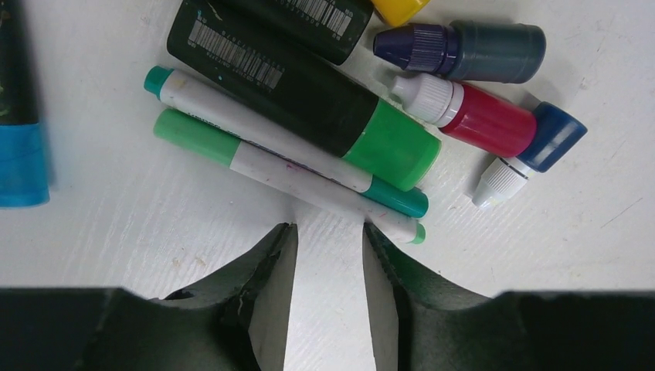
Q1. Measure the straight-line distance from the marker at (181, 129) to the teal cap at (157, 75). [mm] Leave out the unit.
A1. 19

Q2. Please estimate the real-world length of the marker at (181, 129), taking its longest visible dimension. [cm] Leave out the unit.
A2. 12.3

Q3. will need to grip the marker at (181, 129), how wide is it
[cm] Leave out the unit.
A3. 1.2

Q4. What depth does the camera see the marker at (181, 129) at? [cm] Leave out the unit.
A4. 12.2

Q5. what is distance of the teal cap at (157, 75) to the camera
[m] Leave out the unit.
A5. 0.114

